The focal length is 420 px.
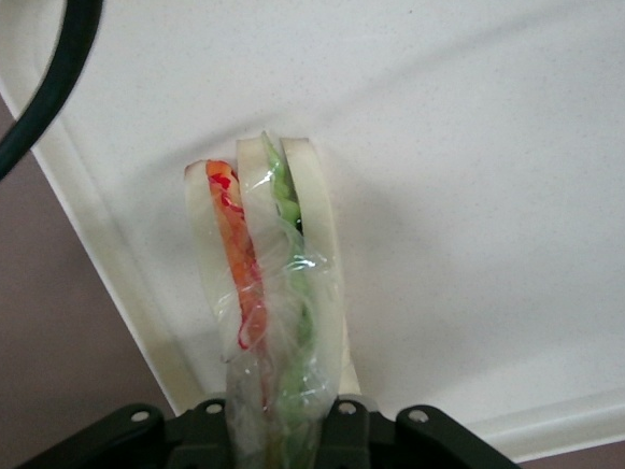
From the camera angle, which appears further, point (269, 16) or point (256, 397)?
point (269, 16)

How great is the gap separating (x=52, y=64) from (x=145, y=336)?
0.392 ft

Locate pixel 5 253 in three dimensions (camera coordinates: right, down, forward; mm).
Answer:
(-145, 9, 201)

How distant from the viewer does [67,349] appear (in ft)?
0.702

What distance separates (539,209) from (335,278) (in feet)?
0.314

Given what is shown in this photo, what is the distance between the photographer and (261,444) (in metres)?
0.110

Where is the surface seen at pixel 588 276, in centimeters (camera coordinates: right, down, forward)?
(12.2, 1.9, 17.9)

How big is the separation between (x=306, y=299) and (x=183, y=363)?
10.4 cm

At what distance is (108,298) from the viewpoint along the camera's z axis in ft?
0.668

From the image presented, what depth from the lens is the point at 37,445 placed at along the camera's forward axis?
0.769 feet

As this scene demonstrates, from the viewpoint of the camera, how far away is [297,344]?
0.124 meters

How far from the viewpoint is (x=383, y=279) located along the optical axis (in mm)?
186

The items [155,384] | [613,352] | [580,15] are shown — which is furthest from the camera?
[155,384]

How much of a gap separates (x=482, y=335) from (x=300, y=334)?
0.347ft

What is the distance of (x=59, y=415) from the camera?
0.227m

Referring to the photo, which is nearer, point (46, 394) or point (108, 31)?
point (108, 31)

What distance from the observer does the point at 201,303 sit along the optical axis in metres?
0.195
